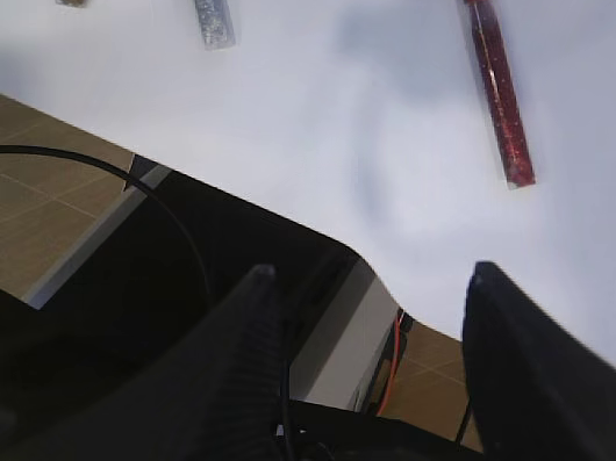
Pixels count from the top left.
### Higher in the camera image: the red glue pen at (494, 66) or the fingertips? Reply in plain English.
The red glue pen at (494, 66) is higher in the camera image.

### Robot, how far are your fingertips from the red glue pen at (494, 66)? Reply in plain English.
The Euclidean distance from the gripper fingertips to the red glue pen at (494, 66) is 19.0 centimetres.

